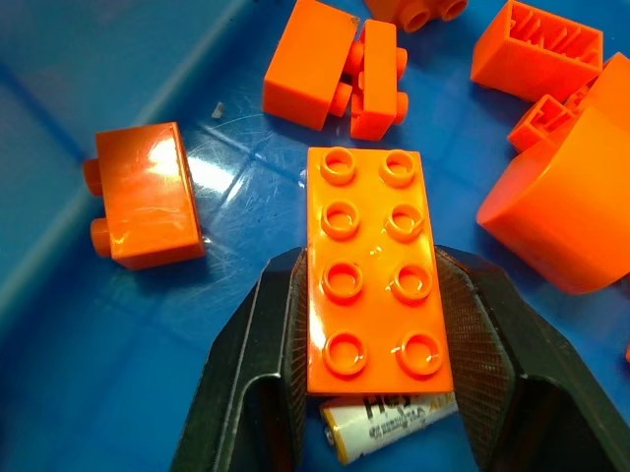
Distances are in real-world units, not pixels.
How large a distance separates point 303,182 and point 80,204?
0.058 m

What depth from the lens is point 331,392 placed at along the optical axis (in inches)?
3.31

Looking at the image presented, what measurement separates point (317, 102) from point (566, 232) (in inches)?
2.84

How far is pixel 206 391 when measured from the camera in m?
0.061

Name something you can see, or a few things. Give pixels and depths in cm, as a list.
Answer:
- long orange eight-stud block (377, 279): 9.3 cm
- battery (389, 420): 8.5 cm

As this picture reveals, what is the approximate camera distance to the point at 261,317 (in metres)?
0.073

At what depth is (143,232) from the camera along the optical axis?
3.37 inches

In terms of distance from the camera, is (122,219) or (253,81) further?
(253,81)

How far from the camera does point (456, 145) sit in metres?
0.126

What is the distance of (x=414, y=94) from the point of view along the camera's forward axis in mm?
130

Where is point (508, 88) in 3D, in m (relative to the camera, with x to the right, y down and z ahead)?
(0.068, -0.051, 0.131)

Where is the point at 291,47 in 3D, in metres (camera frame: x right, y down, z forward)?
(-0.005, -0.053, 0.108)

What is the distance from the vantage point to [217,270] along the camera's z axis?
0.100 meters

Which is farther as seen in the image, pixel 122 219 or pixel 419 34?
pixel 419 34

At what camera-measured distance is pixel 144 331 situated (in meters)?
0.092

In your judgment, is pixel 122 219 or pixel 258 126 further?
pixel 258 126

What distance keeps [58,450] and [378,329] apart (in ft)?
0.240

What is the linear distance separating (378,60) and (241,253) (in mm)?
68
